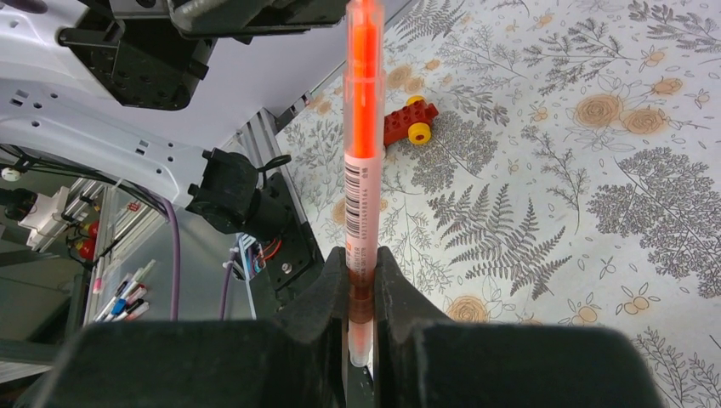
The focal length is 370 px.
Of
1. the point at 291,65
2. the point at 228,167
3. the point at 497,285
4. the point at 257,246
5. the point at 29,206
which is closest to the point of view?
the point at 497,285

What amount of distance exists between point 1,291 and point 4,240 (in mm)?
545

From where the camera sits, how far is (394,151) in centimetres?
48.4

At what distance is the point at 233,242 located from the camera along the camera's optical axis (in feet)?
1.97

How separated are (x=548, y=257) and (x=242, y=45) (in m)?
0.60

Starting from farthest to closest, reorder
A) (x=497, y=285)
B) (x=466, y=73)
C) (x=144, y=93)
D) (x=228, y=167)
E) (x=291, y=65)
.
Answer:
(x=291, y=65) > (x=466, y=73) > (x=228, y=167) > (x=497, y=285) > (x=144, y=93)

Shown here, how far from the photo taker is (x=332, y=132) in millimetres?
580

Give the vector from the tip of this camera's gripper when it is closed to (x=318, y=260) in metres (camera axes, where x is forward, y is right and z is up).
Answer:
(0.327, -0.058, -0.049)

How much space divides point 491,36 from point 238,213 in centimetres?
39.5

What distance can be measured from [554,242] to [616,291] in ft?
0.20

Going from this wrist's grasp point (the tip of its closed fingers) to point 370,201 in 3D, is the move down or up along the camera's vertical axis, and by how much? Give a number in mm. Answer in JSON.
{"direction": "up", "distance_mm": 20}

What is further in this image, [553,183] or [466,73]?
[466,73]

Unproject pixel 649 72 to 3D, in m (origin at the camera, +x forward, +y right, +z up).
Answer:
(0.344, 0.270, 0.128)

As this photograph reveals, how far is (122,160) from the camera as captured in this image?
37.9 cm

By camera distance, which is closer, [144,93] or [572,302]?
[144,93]

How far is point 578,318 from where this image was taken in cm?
29.2

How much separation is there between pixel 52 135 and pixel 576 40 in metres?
0.55

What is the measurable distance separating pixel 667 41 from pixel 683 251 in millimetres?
212

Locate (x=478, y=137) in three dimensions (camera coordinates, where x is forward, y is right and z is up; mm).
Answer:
(421, 131, 81)

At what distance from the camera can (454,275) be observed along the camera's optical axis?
0.36 m

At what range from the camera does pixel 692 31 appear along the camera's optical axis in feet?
1.11

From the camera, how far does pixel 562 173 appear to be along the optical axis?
0.35m

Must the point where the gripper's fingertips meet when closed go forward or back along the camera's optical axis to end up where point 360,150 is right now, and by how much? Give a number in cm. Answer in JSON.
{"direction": "back", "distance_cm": 5.2}

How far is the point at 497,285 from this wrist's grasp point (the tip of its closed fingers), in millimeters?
231

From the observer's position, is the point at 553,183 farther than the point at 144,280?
No

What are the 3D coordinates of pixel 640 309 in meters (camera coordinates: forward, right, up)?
(0.272, 0.207, -0.076)

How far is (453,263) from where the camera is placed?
14.59 inches
